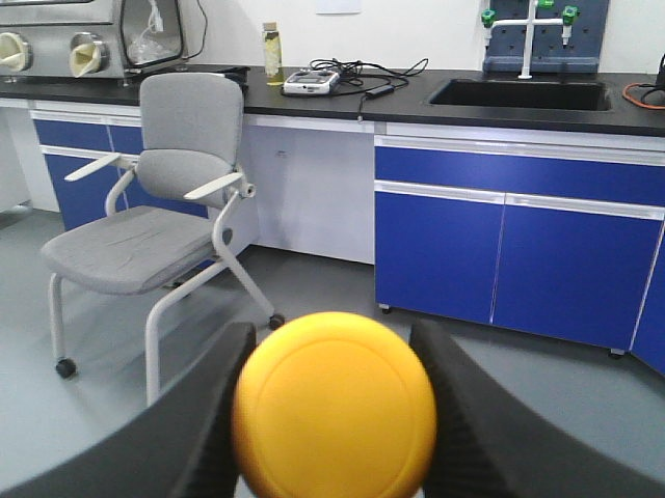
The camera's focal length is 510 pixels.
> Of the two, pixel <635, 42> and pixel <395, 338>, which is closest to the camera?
pixel <395, 338>
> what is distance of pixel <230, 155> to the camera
around 160 centimeters
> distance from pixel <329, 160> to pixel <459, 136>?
around 69 centimeters
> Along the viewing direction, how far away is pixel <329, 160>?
around 205 centimeters
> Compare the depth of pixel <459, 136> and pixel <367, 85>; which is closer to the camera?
pixel <459, 136>
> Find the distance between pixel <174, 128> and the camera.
around 167 centimeters
